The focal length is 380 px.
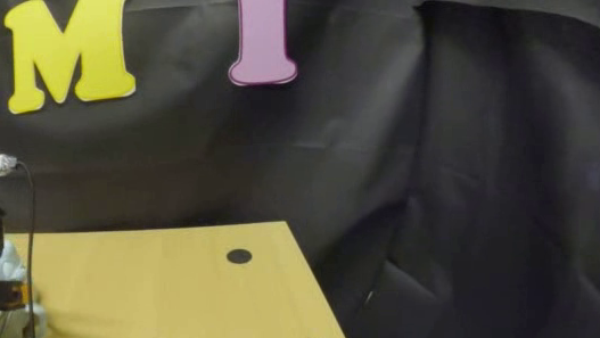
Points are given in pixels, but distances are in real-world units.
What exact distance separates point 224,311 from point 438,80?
2.622 ft

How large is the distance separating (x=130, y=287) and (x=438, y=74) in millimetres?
922

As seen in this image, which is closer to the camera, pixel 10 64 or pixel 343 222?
pixel 10 64

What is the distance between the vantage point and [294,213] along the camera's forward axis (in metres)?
0.993

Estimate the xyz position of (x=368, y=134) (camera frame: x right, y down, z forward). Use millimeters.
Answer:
(181, -105, 972)

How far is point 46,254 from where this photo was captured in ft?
2.351

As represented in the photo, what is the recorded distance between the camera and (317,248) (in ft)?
3.455

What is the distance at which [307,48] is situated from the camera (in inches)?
33.67

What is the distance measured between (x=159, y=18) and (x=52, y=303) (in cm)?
72.5

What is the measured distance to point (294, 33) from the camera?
0.833 m

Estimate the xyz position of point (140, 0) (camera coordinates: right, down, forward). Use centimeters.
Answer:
(-32.7, -44.7, 71.1)

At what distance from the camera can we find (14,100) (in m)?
0.691

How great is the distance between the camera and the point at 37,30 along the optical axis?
657 mm

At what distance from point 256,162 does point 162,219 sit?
0.959 feet

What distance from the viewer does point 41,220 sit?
31.55 inches

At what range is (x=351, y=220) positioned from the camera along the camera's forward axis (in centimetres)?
105.1

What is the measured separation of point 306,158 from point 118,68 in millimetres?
516

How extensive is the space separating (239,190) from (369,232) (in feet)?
1.376

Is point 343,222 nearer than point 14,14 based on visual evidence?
No

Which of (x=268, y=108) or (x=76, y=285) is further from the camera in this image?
(x=268, y=108)

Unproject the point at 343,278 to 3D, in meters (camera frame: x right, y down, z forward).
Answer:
(0.145, 0.378, 1.122)
